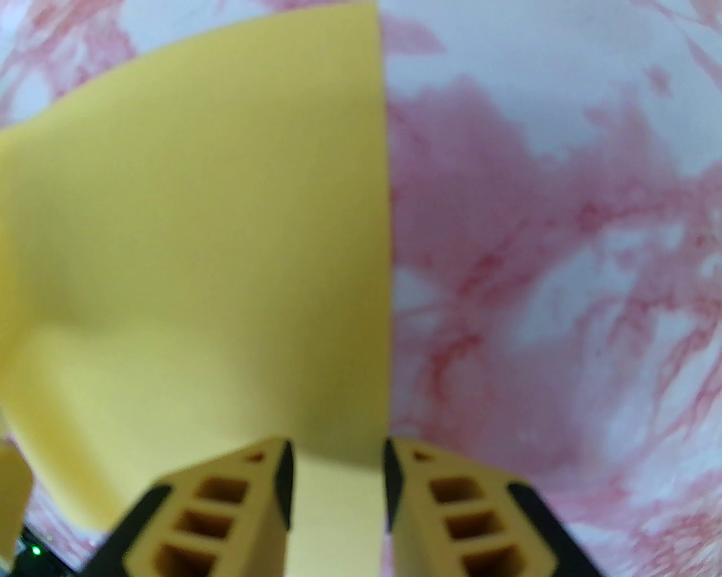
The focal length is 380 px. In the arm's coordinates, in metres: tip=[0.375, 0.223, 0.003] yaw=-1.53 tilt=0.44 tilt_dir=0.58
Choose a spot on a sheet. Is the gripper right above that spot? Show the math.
Sheet: pixel (215, 224)
Spot straight below the gripper: (354, 451)
Gap right in the picture ≈ -0.035 m
Gap up in the picture ≈ 0.062 m
Picture right, in the arm's axes = (cos(yaw), sin(yaw)) = (cos(-1.53), sin(-1.53)) = (0.041, -0.999)
Picture up, in the arm's axes = (-sin(yaw), cos(yaw)) = (0.999, 0.041)
Move = gap right × picture right + gap up × picture up = -0.035 × (0.041, -0.999) + 0.062 × (0.999, 0.041) = (0.061, 0.038) m
Target = tip + move = (0.375, 0.223) + (0.061, 0.038) = (0.436, 0.261) m
Distance to move = √(0.061² + 0.038²) = 0.072 m
Lined up (within 0.02 m)? 0.072 ≥ 0.02, so no
